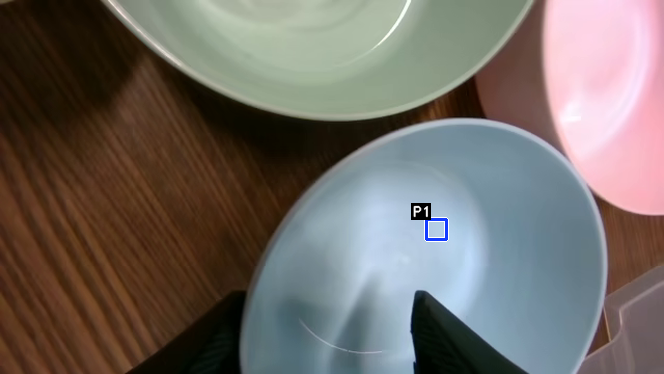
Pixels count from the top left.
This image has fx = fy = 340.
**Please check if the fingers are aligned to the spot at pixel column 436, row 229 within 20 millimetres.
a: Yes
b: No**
b

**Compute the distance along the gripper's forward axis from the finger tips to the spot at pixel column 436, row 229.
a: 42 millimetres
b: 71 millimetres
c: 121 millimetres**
a

